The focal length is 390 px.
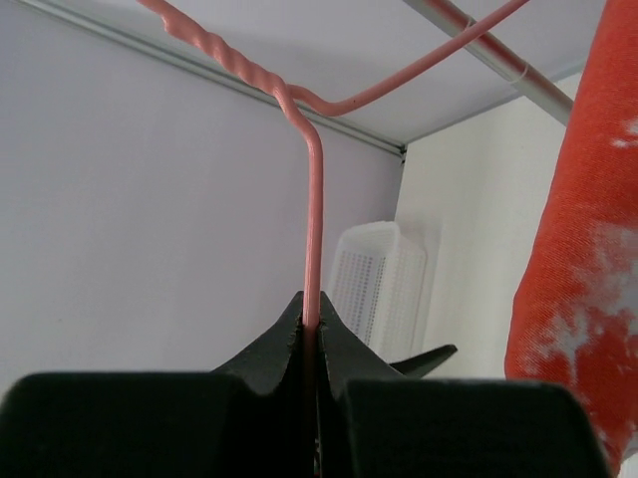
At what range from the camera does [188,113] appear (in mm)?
835

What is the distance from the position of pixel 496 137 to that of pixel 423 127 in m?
0.230

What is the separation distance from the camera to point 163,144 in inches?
31.96

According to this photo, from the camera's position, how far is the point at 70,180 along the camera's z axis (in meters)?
0.738

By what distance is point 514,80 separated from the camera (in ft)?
1.224

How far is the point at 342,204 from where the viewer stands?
3.248 feet

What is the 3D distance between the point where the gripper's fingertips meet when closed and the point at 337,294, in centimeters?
81.6

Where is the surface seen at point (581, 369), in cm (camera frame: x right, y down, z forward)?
(9.4, 4.6, 13.9)

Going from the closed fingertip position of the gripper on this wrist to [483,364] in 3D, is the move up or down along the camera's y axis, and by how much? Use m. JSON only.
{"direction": "down", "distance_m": 0.176}

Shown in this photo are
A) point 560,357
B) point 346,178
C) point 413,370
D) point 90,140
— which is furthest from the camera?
point 346,178

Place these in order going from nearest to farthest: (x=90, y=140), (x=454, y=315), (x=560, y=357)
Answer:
1. (x=560, y=357)
2. (x=454, y=315)
3. (x=90, y=140)

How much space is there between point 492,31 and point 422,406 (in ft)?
2.269

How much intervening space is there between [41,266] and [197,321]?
1.006 feet

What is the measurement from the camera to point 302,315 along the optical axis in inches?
4.53

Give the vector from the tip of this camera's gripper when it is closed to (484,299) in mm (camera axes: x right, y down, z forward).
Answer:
(282, 75, 502)

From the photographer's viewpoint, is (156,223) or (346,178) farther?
(346,178)

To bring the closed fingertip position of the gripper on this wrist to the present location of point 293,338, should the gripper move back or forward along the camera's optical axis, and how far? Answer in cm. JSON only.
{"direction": "back", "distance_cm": 5.3}

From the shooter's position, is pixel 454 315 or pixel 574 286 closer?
pixel 574 286

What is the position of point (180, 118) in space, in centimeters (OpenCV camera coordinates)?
(-29.4, -26.5, 82.8)

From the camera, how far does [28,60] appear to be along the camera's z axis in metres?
0.716

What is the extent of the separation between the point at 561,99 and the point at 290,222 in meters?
0.626

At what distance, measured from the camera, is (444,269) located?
0.758 meters

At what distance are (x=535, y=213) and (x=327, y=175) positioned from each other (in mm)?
502

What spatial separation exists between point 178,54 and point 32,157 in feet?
1.148

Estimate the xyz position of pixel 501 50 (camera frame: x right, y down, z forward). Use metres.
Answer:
(0.165, -0.173, 0.348)

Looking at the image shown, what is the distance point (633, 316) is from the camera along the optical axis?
137 millimetres

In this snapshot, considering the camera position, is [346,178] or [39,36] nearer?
[39,36]
